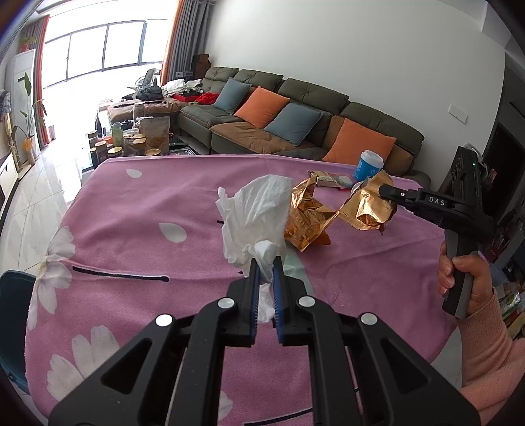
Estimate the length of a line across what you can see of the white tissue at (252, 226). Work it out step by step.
Physical span ≈ 4.0 cm
Endpoints: (224, 223), (284, 230)
Span in pixels = √((284 − 224)² + (230 − 223)²) = 60 px
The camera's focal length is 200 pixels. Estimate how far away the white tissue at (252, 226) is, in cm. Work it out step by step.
Distance from the camera = focal length × physical span / span in pixels = 200 × 4.0 / 60 = 13.3 cm
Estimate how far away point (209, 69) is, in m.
2.40
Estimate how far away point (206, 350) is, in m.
0.05
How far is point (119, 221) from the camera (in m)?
0.20
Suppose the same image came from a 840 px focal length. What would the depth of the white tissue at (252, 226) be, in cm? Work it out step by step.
Distance from the camera = focal length × physical span / span in pixels = 840 × 4.0 / 60 = 56.0 cm
